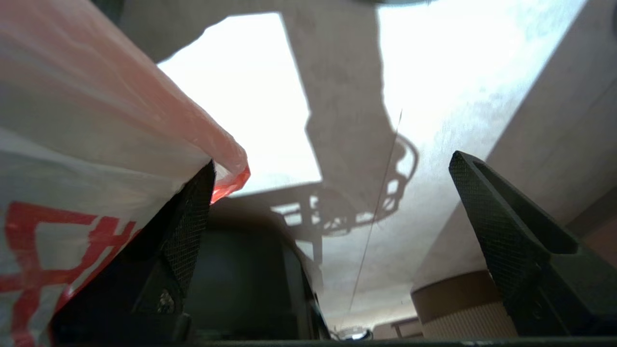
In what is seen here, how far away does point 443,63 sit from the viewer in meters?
0.340

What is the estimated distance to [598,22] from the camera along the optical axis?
33.3 centimetres

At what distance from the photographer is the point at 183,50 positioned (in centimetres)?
27.8

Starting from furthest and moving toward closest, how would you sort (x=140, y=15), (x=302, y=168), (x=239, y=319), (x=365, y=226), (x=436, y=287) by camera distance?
1. (x=436, y=287)
2. (x=365, y=226)
3. (x=302, y=168)
4. (x=239, y=319)
5. (x=140, y=15)

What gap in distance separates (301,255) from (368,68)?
417 millimetres

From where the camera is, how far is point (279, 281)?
41.5cm

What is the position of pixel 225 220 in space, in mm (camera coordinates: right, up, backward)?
(-128, -74, -490)

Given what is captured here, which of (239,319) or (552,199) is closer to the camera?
(239,319)

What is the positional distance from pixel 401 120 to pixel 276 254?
10.02 inches

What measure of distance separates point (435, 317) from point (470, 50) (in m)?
0.788

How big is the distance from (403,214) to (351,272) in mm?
242

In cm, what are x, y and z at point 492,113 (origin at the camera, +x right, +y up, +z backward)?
(24.8, 8.0, -41.3)

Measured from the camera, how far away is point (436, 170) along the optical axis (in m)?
0.490

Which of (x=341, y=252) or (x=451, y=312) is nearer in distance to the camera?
(x=341, y=252)

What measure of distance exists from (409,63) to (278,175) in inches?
8.53

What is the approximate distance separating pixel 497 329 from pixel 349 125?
0.745 metres

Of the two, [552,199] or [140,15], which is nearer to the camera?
[140,15]

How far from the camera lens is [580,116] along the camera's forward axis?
17.69 inches

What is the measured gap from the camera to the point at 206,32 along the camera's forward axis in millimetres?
271

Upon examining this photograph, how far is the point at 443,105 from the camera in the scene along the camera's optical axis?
388 millimetres

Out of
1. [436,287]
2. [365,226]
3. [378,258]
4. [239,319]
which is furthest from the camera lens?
[436,287]

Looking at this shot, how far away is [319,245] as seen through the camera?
61.2 centimetres

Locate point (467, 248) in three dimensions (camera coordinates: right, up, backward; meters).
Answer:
(0.396, -0.188, -0.763)
